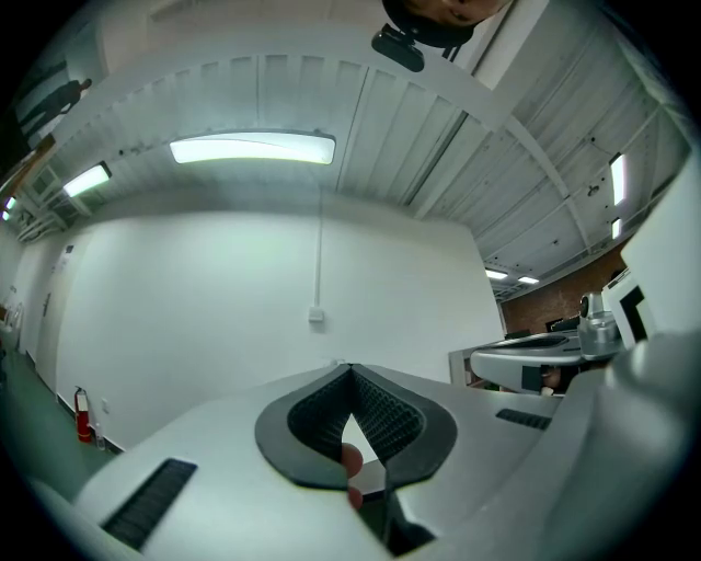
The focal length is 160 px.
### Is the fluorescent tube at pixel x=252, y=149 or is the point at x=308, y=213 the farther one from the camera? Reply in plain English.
In this photo, of the fluorescent tube at pixel x=252, y=149 and the point at x=308, y=213, the more distant one is the point at x=308, y=213.

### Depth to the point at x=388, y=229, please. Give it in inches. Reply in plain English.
The camera sees the point at x=388, y=229 at a depth of 59.2 in.

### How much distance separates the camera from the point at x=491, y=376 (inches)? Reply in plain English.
Looking through the camera, the point at x=491, y=376 is about 4.3 in away.

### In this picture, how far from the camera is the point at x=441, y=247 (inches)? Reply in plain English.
The distance from the camera to the point at x=441, y=247 is 63.5 in.

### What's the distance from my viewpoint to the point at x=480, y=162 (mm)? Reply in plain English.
From the lens, the point at x=480, y=162 is about 1156 mm away.

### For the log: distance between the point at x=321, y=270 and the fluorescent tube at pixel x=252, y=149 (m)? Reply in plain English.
The point at x=321, y=270 and the fluorescent tube at pixel x=252, y=149 are 0.948 m apart.

